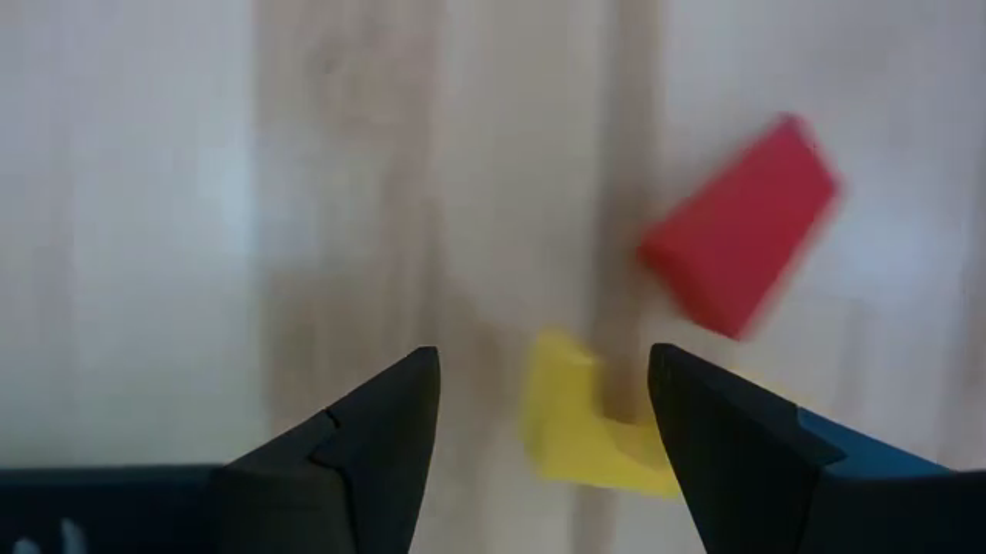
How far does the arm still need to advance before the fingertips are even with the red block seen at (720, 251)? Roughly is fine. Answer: The red block seen at (720, 251) is 0.02m ahead.
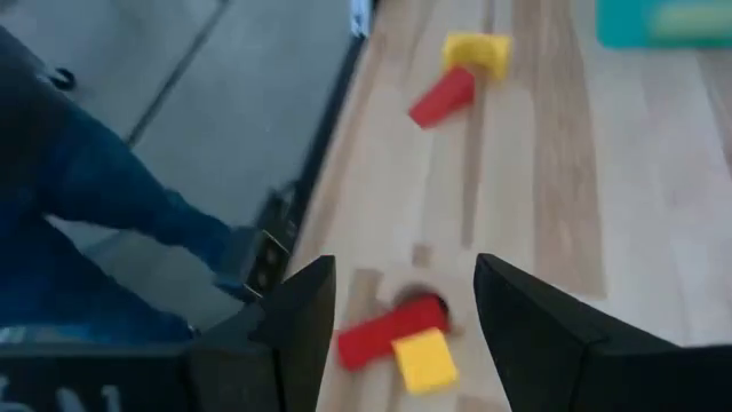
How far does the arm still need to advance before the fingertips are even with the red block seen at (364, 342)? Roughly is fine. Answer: The red block seen at (364, 342) is 0.10m ahead.
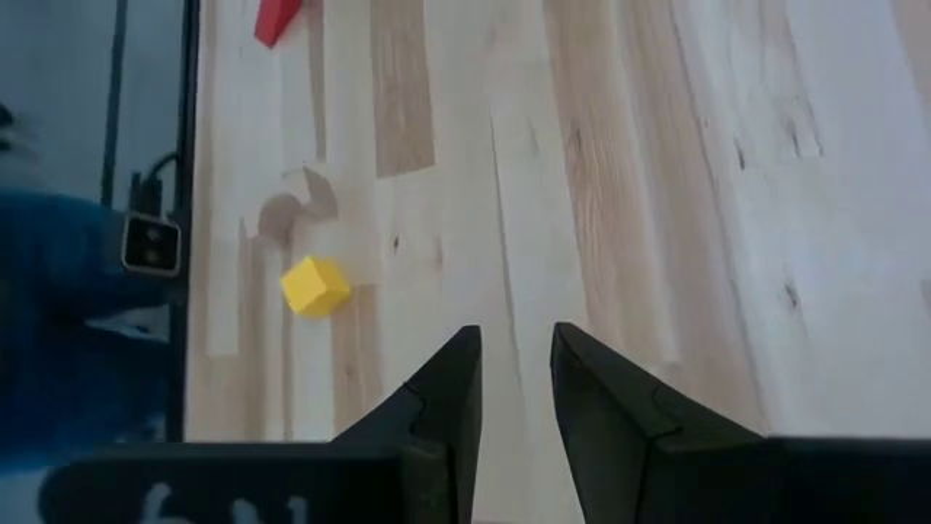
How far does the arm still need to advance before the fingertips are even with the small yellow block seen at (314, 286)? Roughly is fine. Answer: The small yellow block seen at (314, 286) is 0.19m ahead.
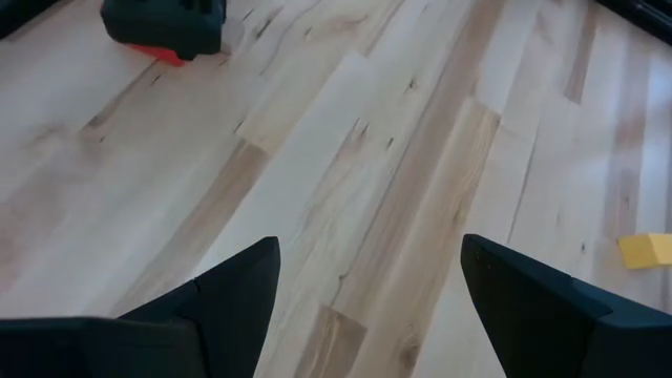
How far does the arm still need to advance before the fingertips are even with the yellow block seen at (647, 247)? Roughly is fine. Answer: The yellow block seen at (647, 247) is 0.18m ahead.
